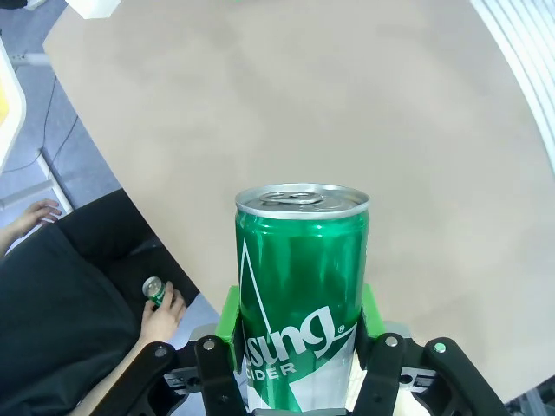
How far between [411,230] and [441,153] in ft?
0.376

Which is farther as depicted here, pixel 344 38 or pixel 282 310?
pixel 344 38

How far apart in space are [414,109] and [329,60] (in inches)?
4.85

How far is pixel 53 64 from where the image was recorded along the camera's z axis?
43.9 centimetres

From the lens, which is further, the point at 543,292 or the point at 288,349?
the point at 543,292

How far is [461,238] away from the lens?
40.0 centimetres

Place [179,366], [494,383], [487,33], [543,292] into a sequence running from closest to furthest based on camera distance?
[179,366] → [487,33] → [543,292] → [494,383]

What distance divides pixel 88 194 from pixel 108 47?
141.3 cm

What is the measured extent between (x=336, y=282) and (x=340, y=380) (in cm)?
5.1

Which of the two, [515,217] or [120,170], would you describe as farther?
[120,170]

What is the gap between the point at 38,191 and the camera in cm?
148.1

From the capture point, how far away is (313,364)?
112mm

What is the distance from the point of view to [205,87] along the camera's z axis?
1.320 ft

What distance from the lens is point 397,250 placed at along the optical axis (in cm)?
42.6

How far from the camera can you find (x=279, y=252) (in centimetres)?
10.3

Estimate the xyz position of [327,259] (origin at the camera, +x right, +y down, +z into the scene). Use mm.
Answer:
(17, 15, 102)

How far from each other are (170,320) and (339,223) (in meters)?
0.550

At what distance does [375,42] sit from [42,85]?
187.6 centimetres

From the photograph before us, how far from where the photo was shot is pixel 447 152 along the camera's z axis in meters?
0.366

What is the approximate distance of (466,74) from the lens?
12.88 inches

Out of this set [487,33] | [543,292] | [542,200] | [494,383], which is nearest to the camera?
[487,33]

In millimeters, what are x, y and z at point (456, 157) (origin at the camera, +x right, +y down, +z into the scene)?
(238, -74, 365)

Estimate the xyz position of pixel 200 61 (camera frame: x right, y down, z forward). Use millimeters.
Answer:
(-104, -210, 391)
